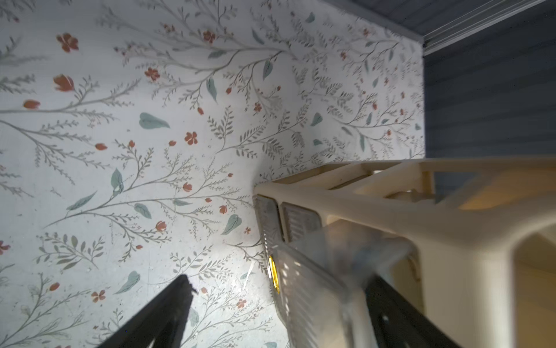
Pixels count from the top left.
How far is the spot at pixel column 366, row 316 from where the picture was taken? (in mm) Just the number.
85

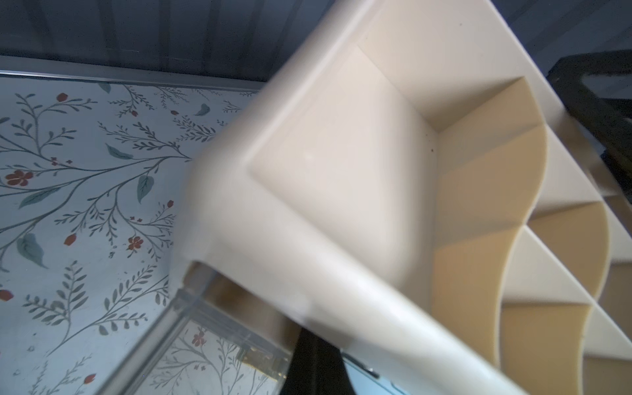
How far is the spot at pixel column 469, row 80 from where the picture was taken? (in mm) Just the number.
115

